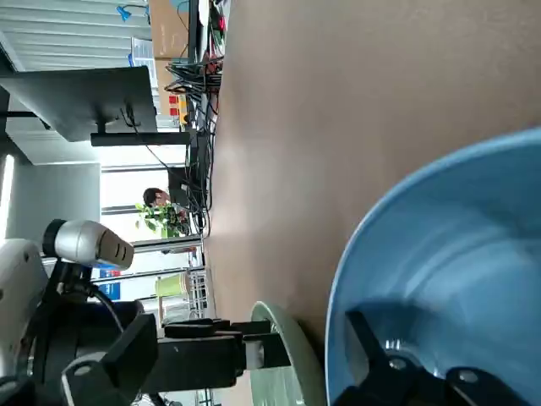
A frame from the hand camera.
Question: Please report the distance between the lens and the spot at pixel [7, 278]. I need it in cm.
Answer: Its depth is about 21.4 cm.

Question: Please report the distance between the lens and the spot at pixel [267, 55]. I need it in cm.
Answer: Its depth is about 30.8 cm.

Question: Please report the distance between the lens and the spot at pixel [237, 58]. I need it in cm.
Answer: Its depth is about 43.5 cm.

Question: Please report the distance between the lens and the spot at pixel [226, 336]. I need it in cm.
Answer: Its depth is about 24.2 cm.

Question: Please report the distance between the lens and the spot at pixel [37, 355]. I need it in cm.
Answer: Its depth is about 22.2 cm.

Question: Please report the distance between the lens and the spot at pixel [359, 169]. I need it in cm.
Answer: Its depth is about 16.8 cm.

